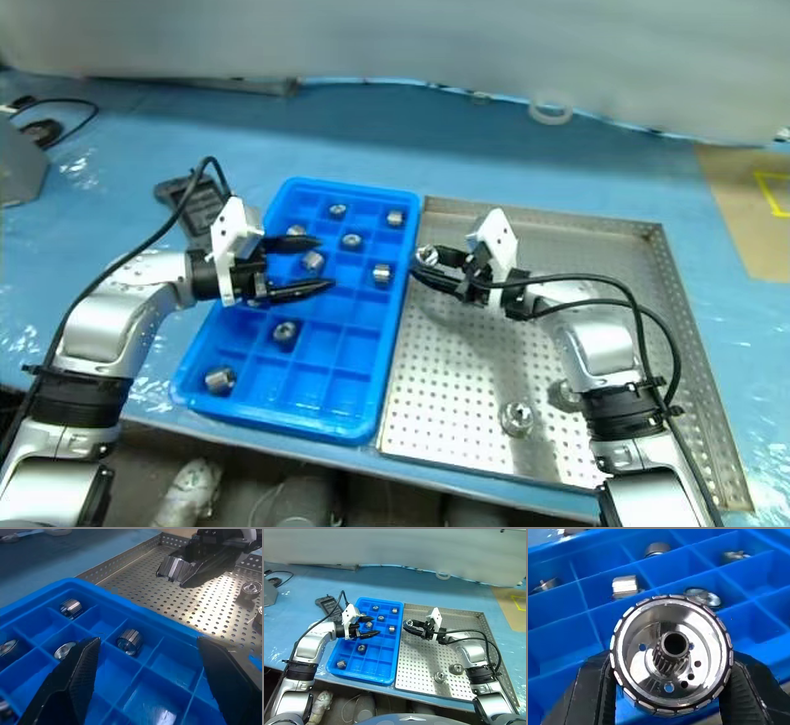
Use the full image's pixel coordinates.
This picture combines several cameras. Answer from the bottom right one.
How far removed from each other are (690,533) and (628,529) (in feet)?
0.220

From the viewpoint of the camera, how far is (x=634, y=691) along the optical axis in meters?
0.080

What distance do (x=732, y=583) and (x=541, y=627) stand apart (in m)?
0.145

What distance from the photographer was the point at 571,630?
0.714 feet

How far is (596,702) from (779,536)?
236mm

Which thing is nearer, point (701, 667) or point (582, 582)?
point (701, 667)

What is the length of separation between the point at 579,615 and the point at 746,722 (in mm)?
166

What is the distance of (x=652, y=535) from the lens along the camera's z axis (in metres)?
0.302

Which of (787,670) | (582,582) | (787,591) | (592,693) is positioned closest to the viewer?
(592,693)

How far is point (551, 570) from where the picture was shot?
0.280m

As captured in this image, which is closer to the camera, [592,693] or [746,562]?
[592,693]

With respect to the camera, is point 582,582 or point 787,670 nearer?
point 787,670

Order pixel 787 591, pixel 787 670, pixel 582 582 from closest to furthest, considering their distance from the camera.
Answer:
pixel 787 670 < pixel 787 591 < pixel 582 582

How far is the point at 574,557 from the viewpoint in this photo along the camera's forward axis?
28.3cm

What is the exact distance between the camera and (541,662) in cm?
21.7

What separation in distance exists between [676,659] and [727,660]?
0.014 m

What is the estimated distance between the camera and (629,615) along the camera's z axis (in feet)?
0.290

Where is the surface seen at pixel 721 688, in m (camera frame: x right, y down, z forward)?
(0.017, 0.017, 0.081)

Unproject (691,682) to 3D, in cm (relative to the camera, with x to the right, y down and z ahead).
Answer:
(0.9, 1.6, 8.4)

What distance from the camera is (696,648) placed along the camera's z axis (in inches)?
3.50

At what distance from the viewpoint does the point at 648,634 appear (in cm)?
9.2

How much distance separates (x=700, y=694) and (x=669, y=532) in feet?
0.833

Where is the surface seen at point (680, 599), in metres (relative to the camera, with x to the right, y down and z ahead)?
(0.007, -0.008, 0.091)
